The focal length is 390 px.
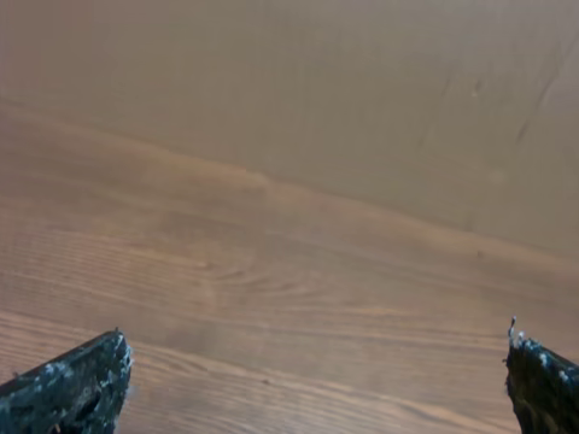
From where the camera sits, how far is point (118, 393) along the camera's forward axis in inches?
3.70

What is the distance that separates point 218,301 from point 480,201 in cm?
48.2

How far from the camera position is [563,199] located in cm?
62.7

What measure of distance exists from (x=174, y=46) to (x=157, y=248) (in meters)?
0.316

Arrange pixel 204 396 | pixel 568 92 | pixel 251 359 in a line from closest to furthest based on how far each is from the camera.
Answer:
pixel 204 396, pixel 251 359, pixel 568 92

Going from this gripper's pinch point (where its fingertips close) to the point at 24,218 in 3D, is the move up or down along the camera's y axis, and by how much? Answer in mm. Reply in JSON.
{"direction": "up", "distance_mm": 32}

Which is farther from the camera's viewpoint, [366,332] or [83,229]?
[83,229]

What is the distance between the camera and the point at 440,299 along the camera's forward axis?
488 millimetres

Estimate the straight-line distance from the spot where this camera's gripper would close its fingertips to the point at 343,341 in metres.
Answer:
0.318

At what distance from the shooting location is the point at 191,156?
651 mm

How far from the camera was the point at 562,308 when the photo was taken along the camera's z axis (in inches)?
21.08

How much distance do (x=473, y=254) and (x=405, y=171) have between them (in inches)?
6.79

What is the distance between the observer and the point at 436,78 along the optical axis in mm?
561

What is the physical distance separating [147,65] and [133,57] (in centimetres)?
2.3

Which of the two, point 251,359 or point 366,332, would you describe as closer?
point 251,359

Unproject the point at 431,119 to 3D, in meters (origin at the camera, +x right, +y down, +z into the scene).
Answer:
(0.220, -0.151, 0.591)

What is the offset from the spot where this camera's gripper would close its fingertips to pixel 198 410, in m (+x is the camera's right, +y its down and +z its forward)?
(-0.077, 0.115, 0.213)

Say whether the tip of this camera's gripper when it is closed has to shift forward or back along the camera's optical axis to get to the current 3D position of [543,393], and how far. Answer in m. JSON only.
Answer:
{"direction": "back", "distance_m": 0.018}

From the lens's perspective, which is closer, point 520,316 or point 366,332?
point 366,332

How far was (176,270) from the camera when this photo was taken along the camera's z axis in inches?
16.85

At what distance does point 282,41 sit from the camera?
1.847 ft

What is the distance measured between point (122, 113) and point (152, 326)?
41.2cm

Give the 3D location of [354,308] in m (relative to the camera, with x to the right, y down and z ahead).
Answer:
(0.074, 0.103, 0.439)

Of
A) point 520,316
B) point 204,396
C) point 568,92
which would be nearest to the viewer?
point 204,396

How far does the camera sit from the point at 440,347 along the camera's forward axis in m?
0.417

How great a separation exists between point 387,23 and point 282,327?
43.0 centimetres

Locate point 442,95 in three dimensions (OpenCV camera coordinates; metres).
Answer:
(0.230, -0.183, 0.572)
